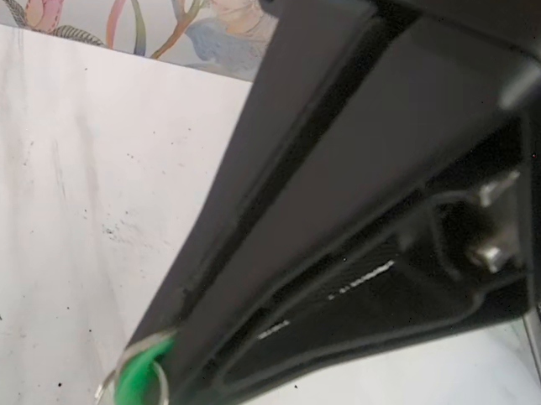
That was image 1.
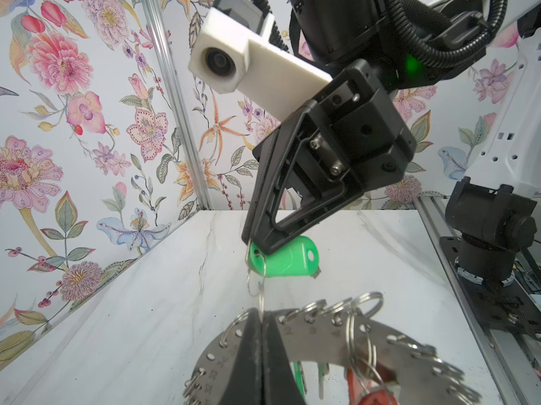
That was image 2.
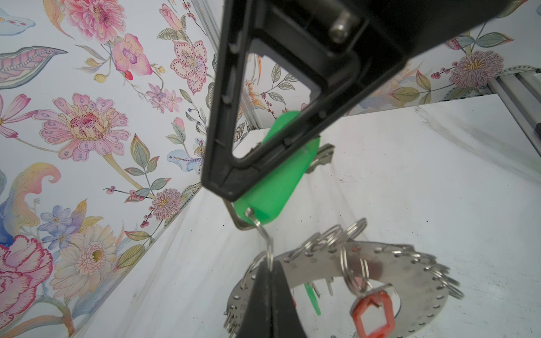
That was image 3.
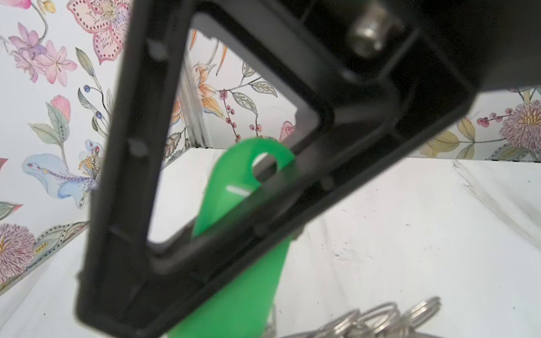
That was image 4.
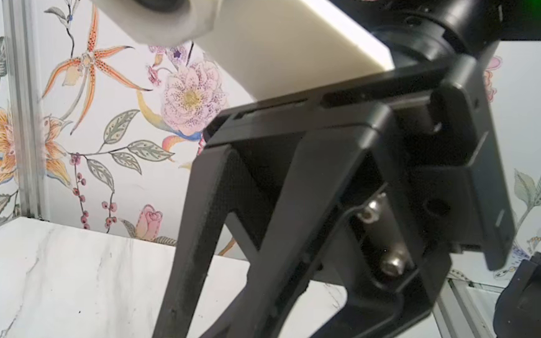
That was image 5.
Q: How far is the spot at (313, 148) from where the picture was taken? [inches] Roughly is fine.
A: about 5 in
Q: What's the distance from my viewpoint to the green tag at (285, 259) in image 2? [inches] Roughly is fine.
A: about 5 in
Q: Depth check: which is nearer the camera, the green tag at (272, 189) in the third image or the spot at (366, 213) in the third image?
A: the green tag at (272, 189) in the third image
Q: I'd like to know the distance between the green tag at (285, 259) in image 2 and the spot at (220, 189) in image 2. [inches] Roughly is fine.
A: about 31 in
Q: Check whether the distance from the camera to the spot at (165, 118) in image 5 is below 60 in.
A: yes
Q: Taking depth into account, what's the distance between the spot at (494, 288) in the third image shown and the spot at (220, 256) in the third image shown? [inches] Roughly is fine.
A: about 15 in
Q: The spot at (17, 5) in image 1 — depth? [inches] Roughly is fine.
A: about 26 in
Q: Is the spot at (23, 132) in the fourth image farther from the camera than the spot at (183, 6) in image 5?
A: yes
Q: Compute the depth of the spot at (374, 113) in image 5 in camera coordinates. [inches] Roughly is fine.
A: about 5 in
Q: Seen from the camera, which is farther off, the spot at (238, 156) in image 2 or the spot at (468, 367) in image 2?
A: the spot at (238, 156) in image 2
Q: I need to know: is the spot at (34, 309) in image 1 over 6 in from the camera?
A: yes
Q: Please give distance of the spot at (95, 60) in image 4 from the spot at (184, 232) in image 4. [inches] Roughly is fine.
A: about 26 in
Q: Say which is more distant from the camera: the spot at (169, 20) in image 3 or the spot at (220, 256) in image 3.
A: the spot at (169, 20) in image 3
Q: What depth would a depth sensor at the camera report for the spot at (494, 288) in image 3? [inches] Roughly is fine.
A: about 8 in
